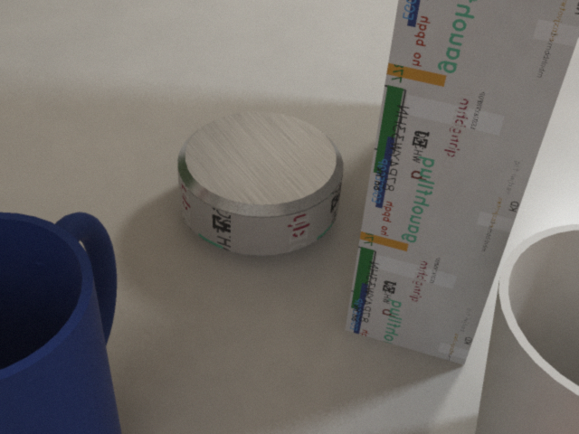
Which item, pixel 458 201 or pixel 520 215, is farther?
pixel 520 215

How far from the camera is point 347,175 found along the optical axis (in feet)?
1.408

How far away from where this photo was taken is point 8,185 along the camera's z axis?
0.407 metres

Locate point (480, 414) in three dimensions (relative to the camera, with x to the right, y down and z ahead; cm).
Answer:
(7.1, 7.4, 28.0)

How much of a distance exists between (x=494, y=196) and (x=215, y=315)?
143 mm

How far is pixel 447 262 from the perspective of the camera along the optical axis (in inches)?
11.74

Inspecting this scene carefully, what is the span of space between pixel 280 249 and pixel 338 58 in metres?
0.203

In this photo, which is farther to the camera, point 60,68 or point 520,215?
point 60,68

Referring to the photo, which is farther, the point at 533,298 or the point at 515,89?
the point at 533,298

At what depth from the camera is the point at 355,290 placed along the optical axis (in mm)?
326

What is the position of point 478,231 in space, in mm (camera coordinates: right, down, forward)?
(71, 5, 283)

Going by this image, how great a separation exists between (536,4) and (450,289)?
12.6cm

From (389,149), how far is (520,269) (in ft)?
0.205

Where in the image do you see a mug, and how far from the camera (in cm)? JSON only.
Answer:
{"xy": [37, 312], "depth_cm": 25.9}

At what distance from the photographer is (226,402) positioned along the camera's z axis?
12.36 inches

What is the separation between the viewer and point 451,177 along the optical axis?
0.890ft

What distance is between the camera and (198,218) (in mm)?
371

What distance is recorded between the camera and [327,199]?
1.209 feet
